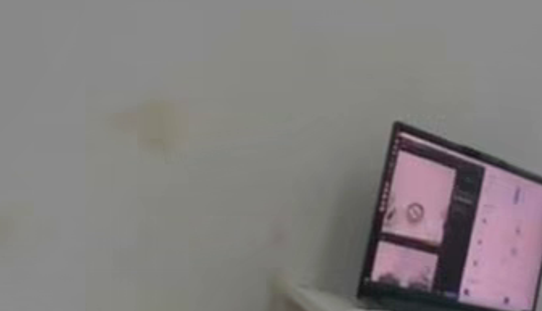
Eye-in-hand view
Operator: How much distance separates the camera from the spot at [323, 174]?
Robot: The depth is 78 cm.
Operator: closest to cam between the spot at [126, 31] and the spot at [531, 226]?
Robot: That would be the spot at [126, 31].
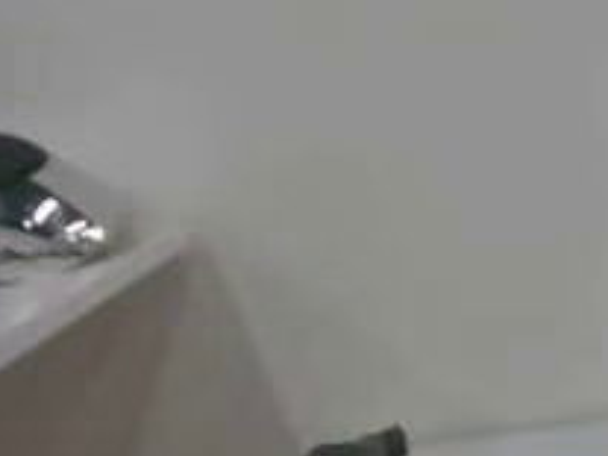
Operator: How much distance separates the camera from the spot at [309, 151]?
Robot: The depth is 74 cm.
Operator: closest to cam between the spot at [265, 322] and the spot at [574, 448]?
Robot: That would be the spot at [574, 448].
